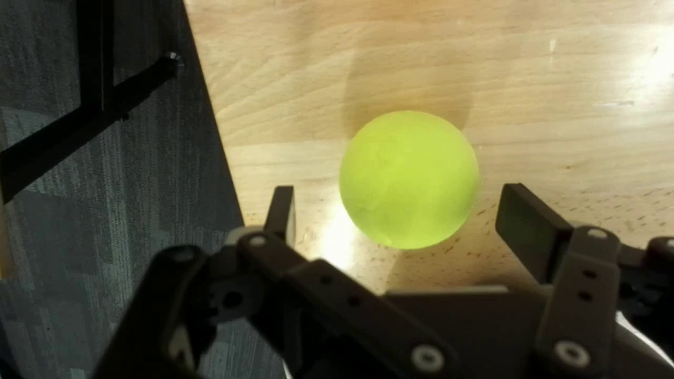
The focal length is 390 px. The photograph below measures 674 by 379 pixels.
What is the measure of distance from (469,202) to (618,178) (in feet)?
0.314

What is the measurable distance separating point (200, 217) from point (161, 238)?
0.170 meters

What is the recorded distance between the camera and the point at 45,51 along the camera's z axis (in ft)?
3.282

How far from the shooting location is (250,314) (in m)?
0.110

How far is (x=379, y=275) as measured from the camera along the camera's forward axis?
0.768 feet

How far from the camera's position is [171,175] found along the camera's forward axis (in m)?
1.148

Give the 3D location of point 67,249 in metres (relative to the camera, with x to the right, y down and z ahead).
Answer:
(-0.927, 0.198, 1.323)

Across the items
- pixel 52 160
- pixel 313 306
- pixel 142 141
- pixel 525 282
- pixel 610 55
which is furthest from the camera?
pixel 142 141

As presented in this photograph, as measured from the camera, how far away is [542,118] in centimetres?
18.4

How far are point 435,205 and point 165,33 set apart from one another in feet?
3.319

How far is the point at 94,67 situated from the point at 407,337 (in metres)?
0.810

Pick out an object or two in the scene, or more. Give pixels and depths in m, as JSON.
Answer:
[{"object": "dark floor", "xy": [153, 174], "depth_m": 1.152}, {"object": "round yellow-green fruit", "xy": [409, 179], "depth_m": 0.147}]

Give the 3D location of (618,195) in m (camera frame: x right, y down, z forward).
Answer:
(0.144, 0.002, 0.199)

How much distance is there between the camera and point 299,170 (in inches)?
8.11

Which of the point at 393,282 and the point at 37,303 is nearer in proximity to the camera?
the point at 393,282

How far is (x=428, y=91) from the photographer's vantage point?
0.182 m

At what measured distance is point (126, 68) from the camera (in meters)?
1.007

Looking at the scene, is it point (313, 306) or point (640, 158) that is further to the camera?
point (640, 158)
